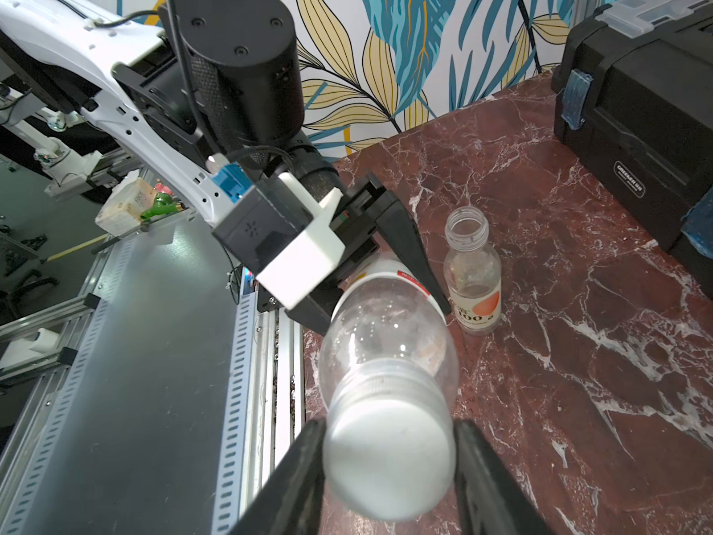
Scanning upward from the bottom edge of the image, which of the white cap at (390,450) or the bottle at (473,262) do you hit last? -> The bottle.
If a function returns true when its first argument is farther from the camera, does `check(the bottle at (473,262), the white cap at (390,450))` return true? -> Yes.
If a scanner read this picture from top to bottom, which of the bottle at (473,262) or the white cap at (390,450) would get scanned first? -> The bottle.
